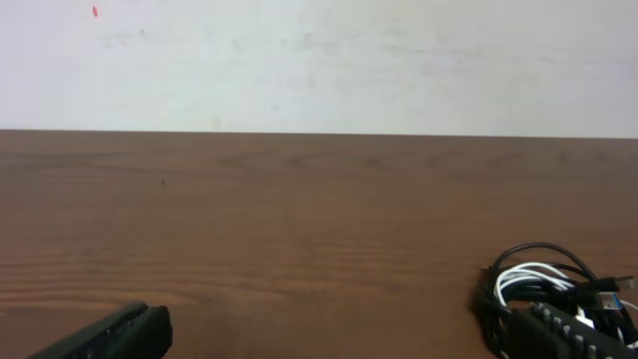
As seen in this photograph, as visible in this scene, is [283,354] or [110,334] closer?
[110,334]

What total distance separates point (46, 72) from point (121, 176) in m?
0.196

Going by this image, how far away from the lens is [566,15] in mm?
567

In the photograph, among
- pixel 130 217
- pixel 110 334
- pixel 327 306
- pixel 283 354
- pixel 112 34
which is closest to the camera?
pixel 110 334

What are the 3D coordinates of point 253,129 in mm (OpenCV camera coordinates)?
(-102, -78, 595)

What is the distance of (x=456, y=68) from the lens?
586mm

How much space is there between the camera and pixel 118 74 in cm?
53.7

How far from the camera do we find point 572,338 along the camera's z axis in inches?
2.86

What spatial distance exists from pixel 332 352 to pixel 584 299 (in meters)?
0.200

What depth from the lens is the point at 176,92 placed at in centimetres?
55.6

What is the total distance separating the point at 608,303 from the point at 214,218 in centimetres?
36.0

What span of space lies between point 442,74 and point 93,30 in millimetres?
496

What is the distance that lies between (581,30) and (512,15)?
0.426 ft

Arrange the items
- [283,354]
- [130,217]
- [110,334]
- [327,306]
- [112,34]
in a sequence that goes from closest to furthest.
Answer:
[110,334], [283,354], [327,306], [130,217], [112,34]

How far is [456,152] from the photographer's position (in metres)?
0.589

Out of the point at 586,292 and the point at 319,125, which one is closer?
the point at 586,292

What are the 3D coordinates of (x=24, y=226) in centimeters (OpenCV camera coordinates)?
(-28.6, 4.6, 37.8)

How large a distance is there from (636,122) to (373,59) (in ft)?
1.742

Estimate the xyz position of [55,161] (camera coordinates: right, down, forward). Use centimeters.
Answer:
(-33.2, -2.2, 49.0)

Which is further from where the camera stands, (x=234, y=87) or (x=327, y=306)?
(x=234, y=87)

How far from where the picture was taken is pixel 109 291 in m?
0.313

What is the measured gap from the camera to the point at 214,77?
55.3 cm

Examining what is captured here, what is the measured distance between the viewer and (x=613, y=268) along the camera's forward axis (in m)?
0.365
